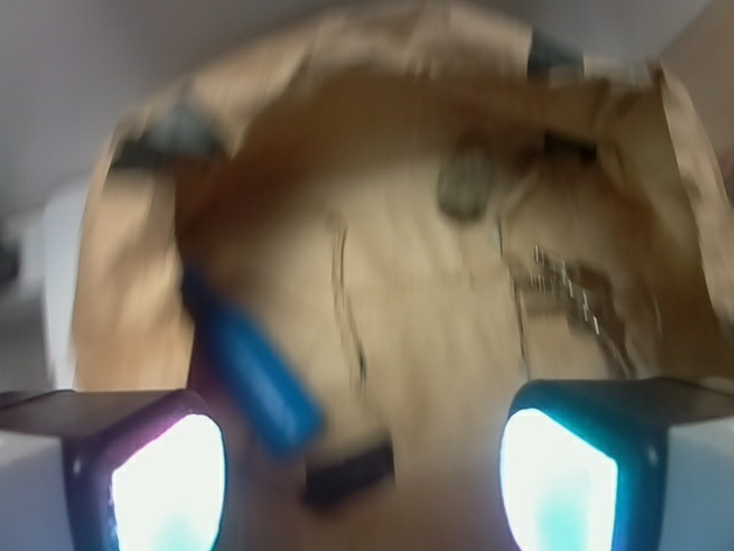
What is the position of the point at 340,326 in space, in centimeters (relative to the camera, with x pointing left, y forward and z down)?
(1.6, 22.3, 2.9)

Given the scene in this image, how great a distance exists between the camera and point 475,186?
0.734 ft

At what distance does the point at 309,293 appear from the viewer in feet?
0.738

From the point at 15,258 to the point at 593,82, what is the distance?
1.117ft

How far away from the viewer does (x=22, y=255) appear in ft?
0.738

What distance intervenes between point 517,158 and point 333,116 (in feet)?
0.394

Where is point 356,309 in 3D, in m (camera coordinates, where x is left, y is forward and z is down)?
(0.006, 0.227, 0.020)

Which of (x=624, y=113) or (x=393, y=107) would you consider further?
(x=393, y=107)

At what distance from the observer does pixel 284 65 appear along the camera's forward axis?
17.7 cm

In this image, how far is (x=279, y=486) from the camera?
0.203 meters

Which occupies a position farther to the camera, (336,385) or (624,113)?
(336,385)

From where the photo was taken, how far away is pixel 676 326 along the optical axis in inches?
7.73

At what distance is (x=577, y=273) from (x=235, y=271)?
0.207 meters

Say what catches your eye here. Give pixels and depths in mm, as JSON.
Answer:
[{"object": "blue cylinder", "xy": [251, 370], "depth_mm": 191}]

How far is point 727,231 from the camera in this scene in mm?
135

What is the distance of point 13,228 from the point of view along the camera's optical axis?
0.228m

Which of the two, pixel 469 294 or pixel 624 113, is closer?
pixel 624 113

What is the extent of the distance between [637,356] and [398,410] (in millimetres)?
142
